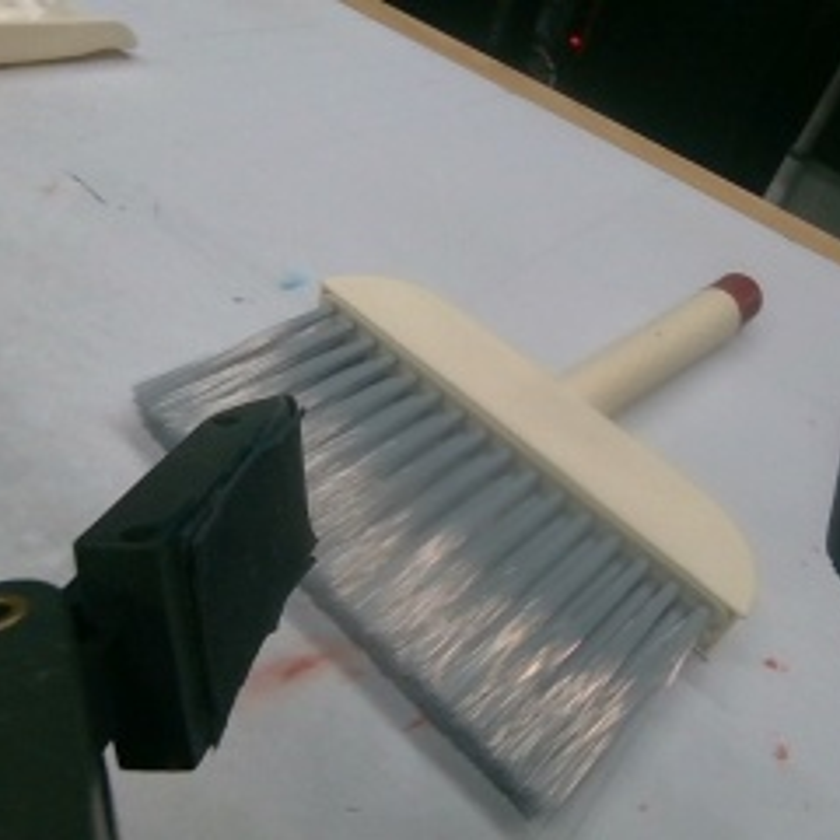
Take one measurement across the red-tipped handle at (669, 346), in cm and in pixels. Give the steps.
Real size ~ 2.2 cm
Endpoints: (652, 319), (683, 369)
Size in the image = sqrt((683 - 652)**2 + (369 - 319)**2) = 59 px
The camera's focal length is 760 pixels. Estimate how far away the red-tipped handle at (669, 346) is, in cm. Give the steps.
Distance = focal length * real size / size in the image = 760 * 2.2 / 59 = 28.3 cm
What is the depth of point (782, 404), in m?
0.311
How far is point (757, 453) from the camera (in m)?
0.282
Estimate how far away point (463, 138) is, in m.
0.413
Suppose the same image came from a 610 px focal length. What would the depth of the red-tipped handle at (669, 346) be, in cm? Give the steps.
Distance = focal length * real size / size in the image = 610 * 2.2 / 59 = 22.7 cm
